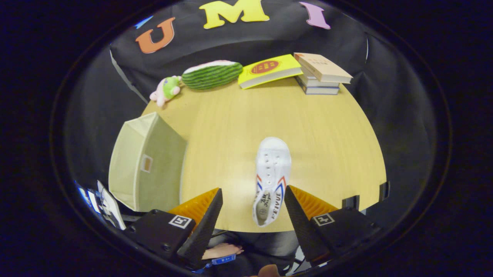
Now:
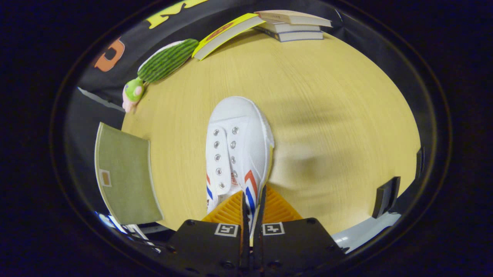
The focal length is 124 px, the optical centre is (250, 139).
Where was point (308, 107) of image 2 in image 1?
[312, 150]
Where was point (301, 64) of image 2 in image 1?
[316, 120]
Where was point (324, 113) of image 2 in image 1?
[319, 154]
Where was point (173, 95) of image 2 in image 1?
[218, 112]
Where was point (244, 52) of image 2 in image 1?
[281, 97]
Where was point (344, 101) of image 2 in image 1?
[333, 149]
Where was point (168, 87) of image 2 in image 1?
[211, 102]
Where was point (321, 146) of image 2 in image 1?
[313, 171]
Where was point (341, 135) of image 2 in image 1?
[325, 167]
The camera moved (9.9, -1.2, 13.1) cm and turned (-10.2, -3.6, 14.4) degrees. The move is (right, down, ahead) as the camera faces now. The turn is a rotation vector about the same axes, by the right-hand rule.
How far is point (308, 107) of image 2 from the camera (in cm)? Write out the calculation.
Same point in image 1: (312, 150)
Lens distortion: too large to triangulate
Depth by eye ≈ 16.6 cm
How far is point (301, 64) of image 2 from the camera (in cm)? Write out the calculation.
Same point in image 1: (316, 120)
Lens distortion: too large to triangulate
Depth by eye ≈ 18.6 cm
